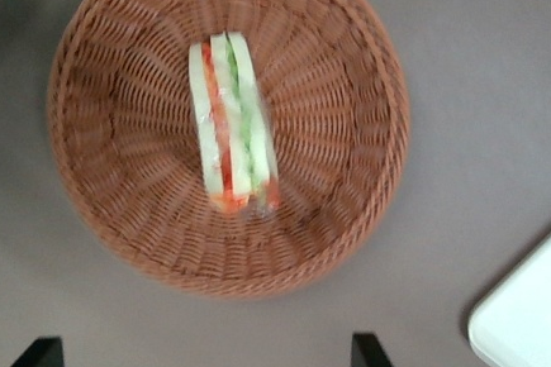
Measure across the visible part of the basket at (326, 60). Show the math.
Real span ≈ 29.1 cm
Edge pixels: (48, 115), (408, 115)
Span in the image = 408 - 48 = 360 px
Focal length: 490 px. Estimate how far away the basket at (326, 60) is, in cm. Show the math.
Distance from the camera = focal length * real span / span in the image = 490 * 29.1 / 360 = 39.6 cm
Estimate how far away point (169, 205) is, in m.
0.46
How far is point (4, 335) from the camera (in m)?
0.52
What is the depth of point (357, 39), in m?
0.38
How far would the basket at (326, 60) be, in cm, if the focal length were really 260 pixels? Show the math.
Distance from the camera = focal length * real span / span in the image = 260 * 29.1 / 360 = 21.0 cm
